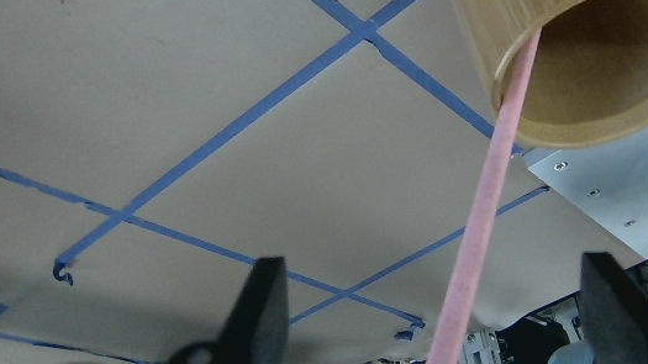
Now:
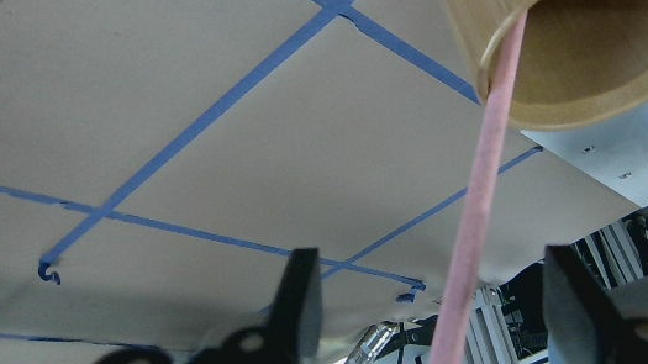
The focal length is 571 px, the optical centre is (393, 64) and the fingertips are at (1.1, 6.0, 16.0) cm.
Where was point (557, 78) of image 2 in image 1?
[564, 102]
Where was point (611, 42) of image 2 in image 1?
[615, 73]
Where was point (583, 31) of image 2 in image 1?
[589, 62]
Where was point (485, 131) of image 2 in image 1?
[496, 138]
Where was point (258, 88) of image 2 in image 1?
[283, 104]
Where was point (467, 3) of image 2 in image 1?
[486, 23]
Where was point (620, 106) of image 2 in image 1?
[620, 131]
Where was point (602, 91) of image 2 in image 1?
[605, 116]
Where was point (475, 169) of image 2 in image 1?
[485, 171]
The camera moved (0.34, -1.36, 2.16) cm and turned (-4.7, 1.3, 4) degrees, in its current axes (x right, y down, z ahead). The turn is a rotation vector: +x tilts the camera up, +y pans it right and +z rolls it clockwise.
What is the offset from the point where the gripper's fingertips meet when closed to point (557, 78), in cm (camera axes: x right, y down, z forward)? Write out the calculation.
Match in image 1: (564, 102)
Lens distortion: small
With the camera's turn undone = (564, 102) rotated by (4.7, -1.3, -4) degrees = (550, 44)
Parallax in y = 44 - 78 = -34 px
Pixels from centre = 44 - 64 = -20 px
Depth = (focal length * move down - pixels from centre * move ahead) / parallax = (571 * (-1.36) - (-20) * 2.16) / (-34) = (-776.56 - (-43.2)) / (-34) = -733.36 / (-34) = 21.6 cm
Right of the camera = (x - centre x) * depth / focal length = (557 - 393) * 21.6 / 571 = 6.2 cm
Down from the camera = (y - centre y) * depth / focal length = (78 - 64) * 21.6 / 571 = 0.5 cm
From the fingertips = (right, down, depth) - fingertips = (6.2, 0.5, 21.6) - (1.1, 6.0, 16.0) = (5.1, -5.5, 5.6) cm
Between the fingers? no
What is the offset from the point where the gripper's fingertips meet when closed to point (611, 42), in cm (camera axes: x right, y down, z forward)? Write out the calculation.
Match in image 1: (615, 73)
Lens distortion: small
With the camera's turn undone = (615, 73) rotated by (4.7, -1.3, -4) degrees = (599, 11)
Parallax in y = 11 - 42 = -31 px
Pixels from centre = 11 - 64 = -53 px
Depth = (focal length * move down - pixels from centre * move ahead) / parallax = (571 * (-1.36) - (-53) * 2.16) / (-31) = (-776.56 - (-114.48)) / (-31) = -662.08 / (-31) = 21.4 cm
Right of the camera = (x - centre x) * depth / focal length = (611 - 393) * 21.4 / 571 = 8.2 cm
Down from the camera = (y - centre y) * depth / focal length = (42 - 64) * 21.4 / 571 = -0.8 cm
From the fingertips = (right, down, depth) - fingertips = (8.2, -0.8, 21.4) - (1.1, 6.0, 16.0) = (7.1, -6.8, 5.4) cm
Between the fingers? no
